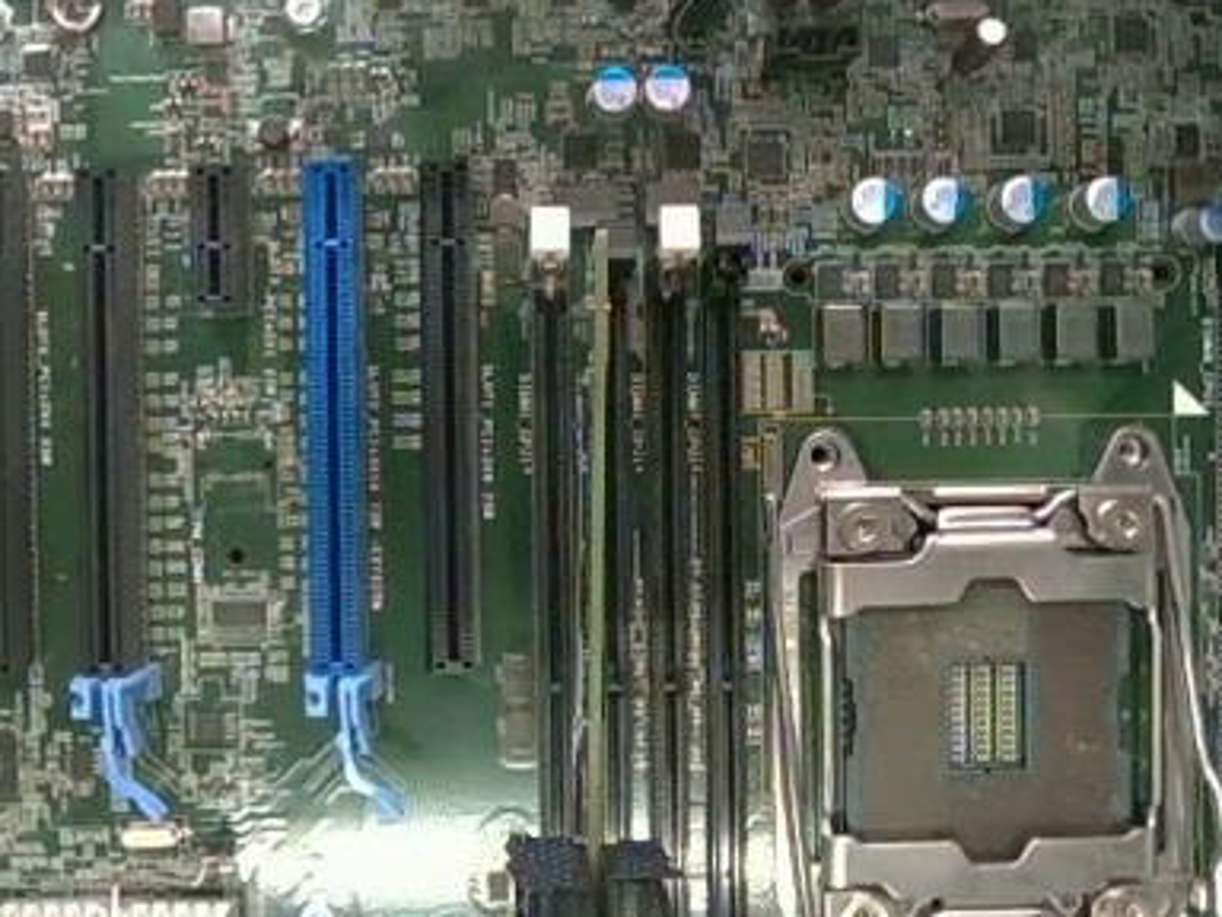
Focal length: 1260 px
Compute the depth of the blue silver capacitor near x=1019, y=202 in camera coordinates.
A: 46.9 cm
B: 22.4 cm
B
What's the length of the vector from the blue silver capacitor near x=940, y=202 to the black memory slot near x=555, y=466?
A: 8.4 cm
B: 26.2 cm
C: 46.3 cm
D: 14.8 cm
A
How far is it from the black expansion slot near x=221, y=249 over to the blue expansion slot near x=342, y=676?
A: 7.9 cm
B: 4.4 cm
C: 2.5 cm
A
